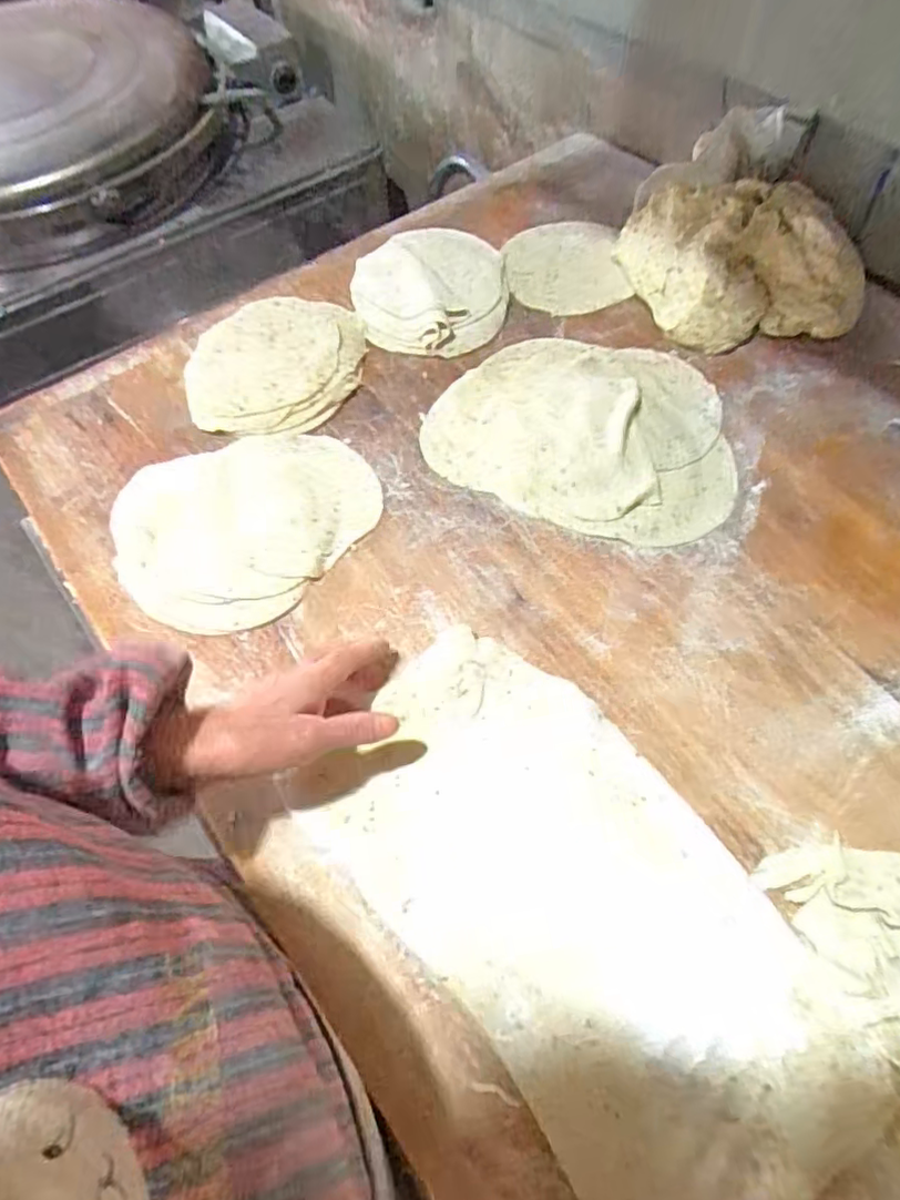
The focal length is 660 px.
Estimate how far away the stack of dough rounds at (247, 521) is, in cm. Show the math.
Edge pixels: (110, 516), (381, 516)
Actual size ≈ 22.5 cm
Apparent size = 381 − 110 = 271 px
Depth = focal length × actual size / apparent size = 660 × 22.5 / 271 = 54.8 cm
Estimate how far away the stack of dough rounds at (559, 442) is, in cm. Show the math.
Edge pixels: (423, 416), (737, 498)
Actual size ≈ 28.4 cm
Apparent size = √((737 − 423)² + (498 − 416)²) = 325 px
Depth = focal length × actual size / apparent size = 660 × 28.4 / 325 = 57.7 cm
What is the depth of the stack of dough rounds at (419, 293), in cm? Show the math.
Edge pixels: (349, 293), (509, 293)
Actual size ≈ 16.4 cm
Apparent size = 509 − 349 = 160 px
Depth = focal length × actual size / apparent size = 660 × 16.4 / 160 = 67.6 cm
